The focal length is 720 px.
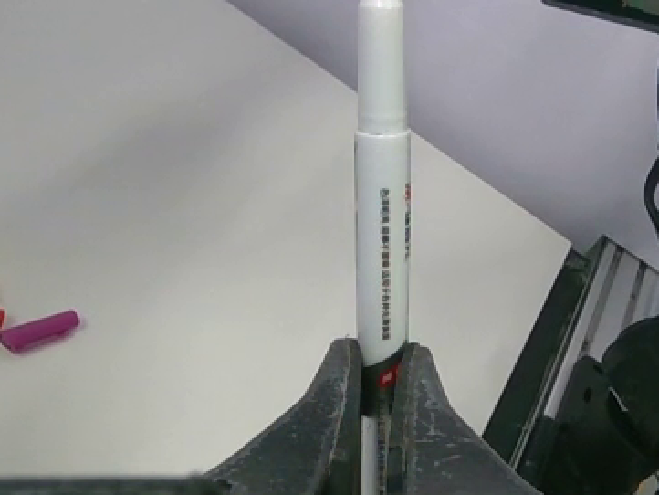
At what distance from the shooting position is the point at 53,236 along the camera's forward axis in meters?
0.479

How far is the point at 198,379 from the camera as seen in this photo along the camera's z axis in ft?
1.452

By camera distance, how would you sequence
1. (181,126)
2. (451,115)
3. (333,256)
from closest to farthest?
(333,256) < (181,126) < (451,115)

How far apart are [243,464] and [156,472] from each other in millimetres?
325

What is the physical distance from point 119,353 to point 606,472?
31.9 centimetres

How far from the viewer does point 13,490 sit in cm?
3.7

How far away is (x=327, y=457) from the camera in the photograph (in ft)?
0.307

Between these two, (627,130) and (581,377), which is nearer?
(581,377)

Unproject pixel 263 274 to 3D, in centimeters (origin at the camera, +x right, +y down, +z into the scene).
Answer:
(-4.6, 2.0, 52.0)

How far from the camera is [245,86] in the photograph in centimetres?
67.2

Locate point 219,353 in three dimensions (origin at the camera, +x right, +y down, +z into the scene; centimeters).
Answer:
(-6.8, 6.7, 46.1)

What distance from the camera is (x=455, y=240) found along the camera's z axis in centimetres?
63.4

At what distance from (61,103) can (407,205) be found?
497mm

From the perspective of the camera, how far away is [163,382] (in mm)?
432

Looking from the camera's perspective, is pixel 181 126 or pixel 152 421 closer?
pixel 152 421

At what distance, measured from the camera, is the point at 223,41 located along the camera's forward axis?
0.711 meters

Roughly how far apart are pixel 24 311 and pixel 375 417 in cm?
34.6

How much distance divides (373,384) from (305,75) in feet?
2.031

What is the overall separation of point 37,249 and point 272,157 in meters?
0.215

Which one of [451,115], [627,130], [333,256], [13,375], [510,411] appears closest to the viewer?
[13,375]

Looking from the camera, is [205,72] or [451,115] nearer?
[205,72]

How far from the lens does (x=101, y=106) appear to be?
1.906 ft

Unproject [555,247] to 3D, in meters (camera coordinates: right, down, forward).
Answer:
(0.224, 0.000, 0.688)
